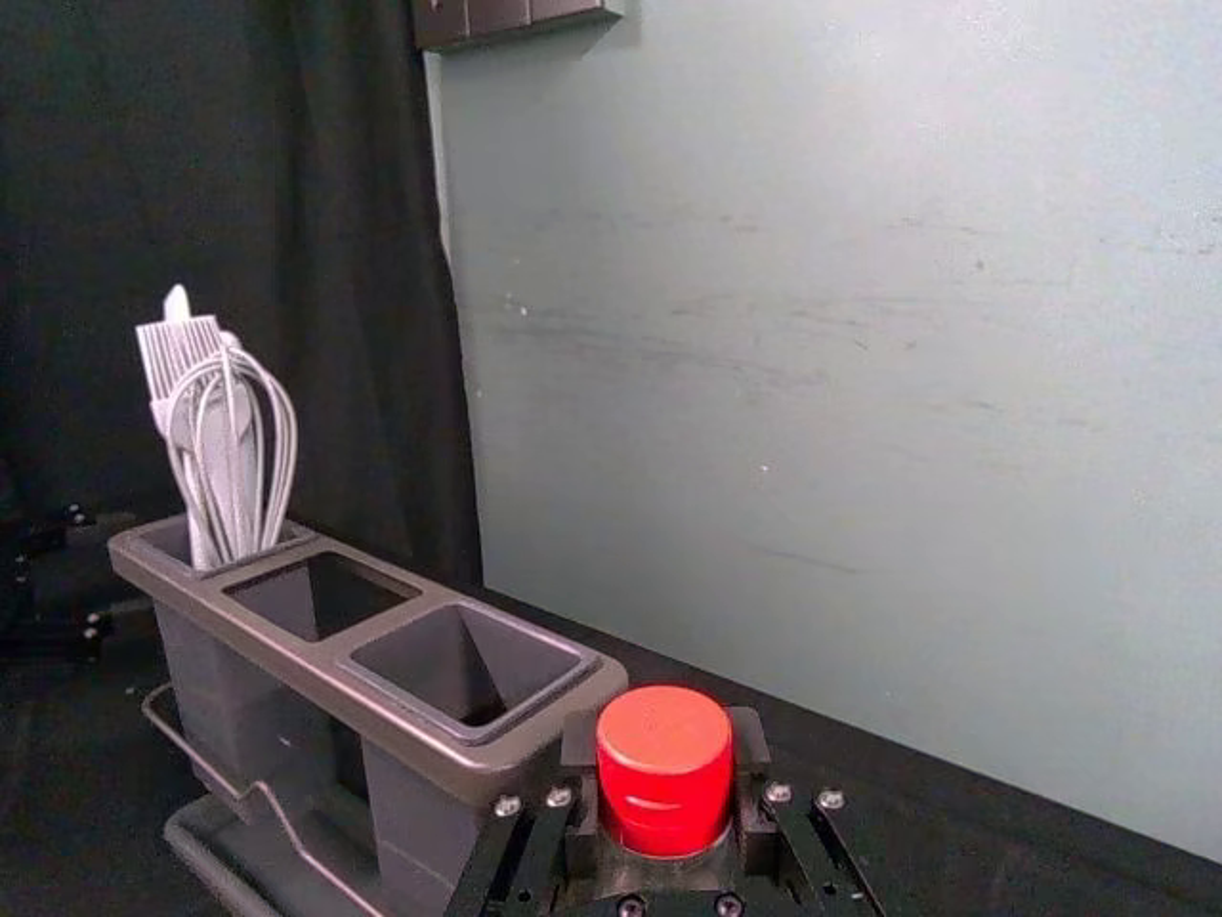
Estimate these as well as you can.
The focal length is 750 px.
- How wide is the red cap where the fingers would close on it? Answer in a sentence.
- The red cap is approximately 0.026 m in width.
